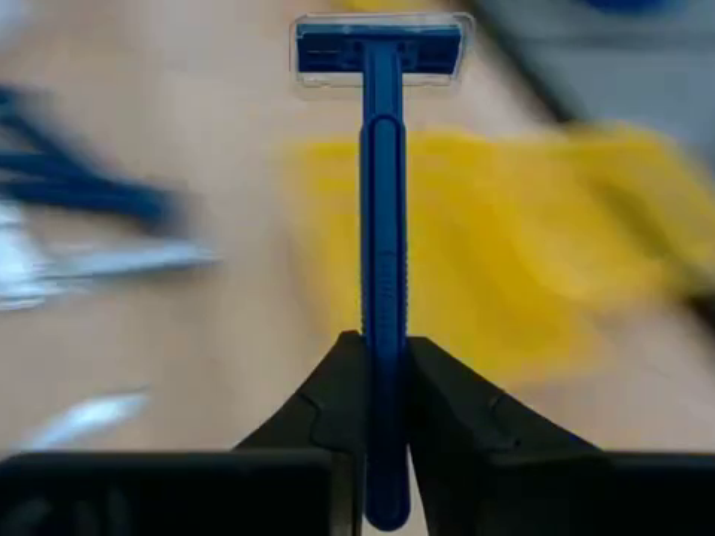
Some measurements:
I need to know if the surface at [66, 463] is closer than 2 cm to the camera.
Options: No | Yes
No

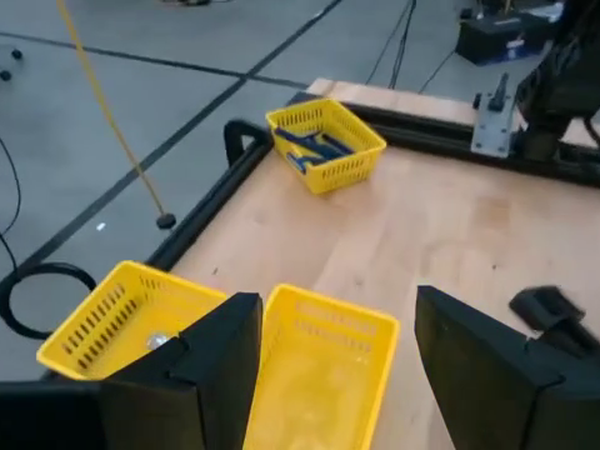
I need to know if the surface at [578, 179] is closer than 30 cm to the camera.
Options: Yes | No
No

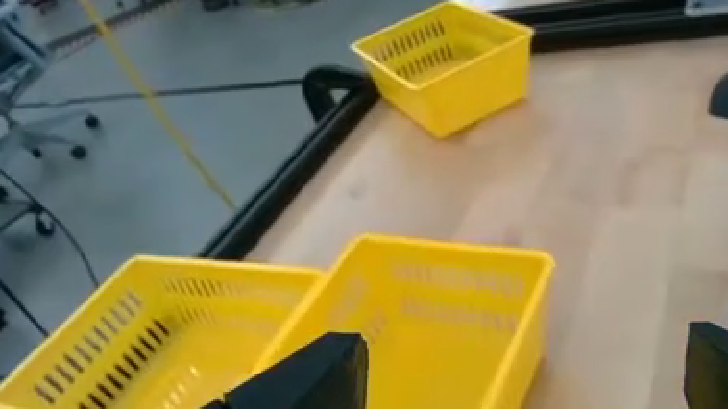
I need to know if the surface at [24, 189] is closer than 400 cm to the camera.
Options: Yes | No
Yes

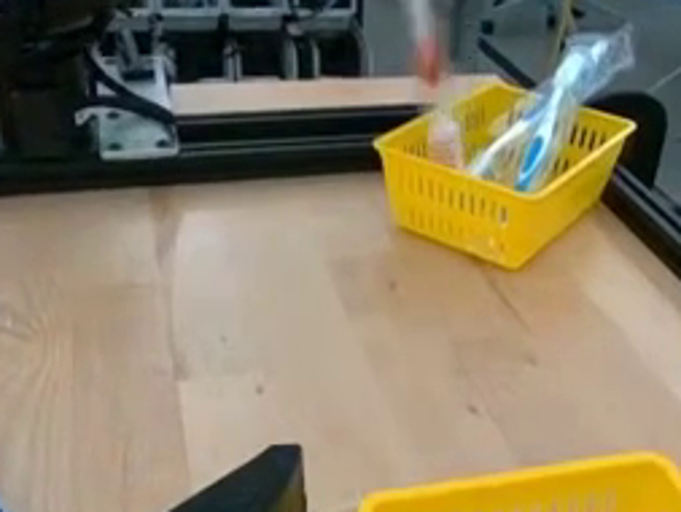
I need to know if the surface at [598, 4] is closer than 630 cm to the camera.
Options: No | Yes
Yes

